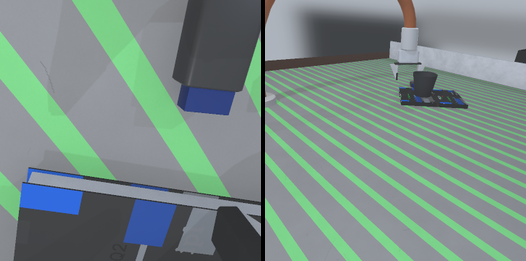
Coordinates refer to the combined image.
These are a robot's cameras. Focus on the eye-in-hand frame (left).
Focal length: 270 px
Is the plug located on the left relative to the gripper in this image? no
what's the forward distance to the plug from the fingertips along the approach axis
Answer in inches. Around 1.1 inches to go.
in gripper frame, up/down to the plug? Answer in inches. The plug is 2.0 inches up.
